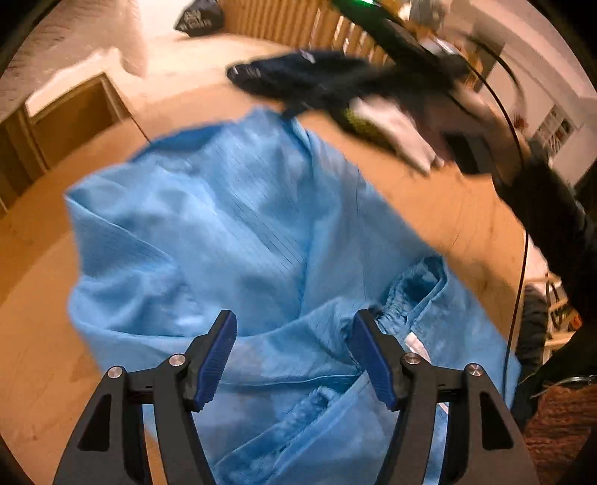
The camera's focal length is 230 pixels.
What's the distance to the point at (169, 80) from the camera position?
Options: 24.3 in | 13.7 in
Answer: 13.7 in
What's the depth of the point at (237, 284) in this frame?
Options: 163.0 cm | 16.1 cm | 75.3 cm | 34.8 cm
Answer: 16.1 cm
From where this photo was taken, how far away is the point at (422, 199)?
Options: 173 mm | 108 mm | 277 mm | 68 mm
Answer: 277 mm
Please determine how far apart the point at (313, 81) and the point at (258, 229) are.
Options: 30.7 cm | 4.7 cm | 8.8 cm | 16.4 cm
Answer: 30.7 cm
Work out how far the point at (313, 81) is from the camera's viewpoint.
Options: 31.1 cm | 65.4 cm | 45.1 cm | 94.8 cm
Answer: 31.1 cm
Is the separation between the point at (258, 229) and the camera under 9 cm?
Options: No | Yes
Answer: No
